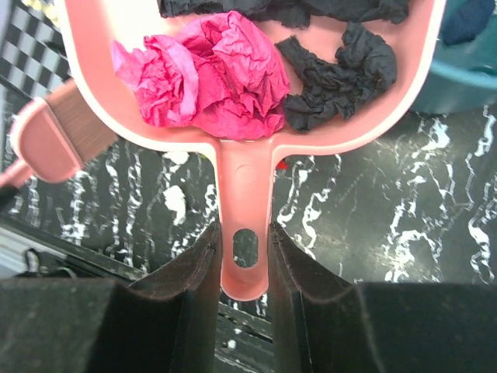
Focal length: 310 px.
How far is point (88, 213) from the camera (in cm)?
61.8
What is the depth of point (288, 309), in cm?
7.1
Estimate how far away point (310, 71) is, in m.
0.132
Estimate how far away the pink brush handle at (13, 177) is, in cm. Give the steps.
True size: about 2.9 cm
Endpoints: (5, 186), (26, 165)
Size in pixels = sqrt((26 - 5)^2 + (186 - 165)^2) = 30 px
Distance from the camera = focal length * true size / size in pixels = 310 * 2.9 / 30 = 30.0 cm
